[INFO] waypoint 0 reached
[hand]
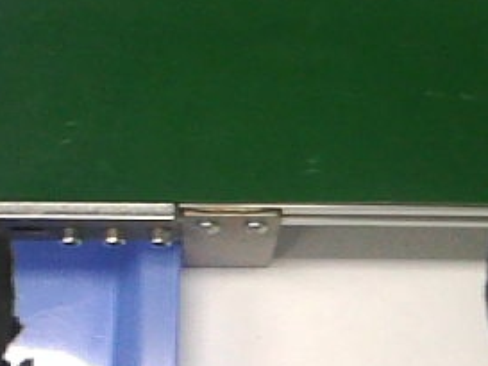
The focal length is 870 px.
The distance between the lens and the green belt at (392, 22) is 12.2 in.
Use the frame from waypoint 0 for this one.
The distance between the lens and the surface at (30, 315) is 13.2 in.
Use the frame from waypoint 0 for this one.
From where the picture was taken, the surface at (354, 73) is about 11.9 in away.
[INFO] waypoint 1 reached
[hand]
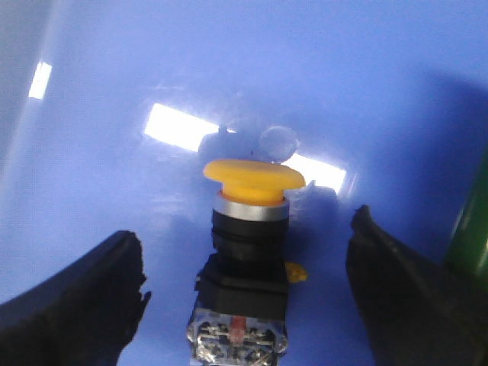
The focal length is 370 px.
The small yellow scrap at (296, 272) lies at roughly 5.9 in from the camera.
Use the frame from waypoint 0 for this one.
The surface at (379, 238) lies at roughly 13.0 in from the camera.
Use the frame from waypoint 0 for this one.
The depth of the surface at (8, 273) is 4.6 in.
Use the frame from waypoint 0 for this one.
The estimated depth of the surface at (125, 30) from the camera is 12.0 in.
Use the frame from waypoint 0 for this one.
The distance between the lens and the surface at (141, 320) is 12.4 in.
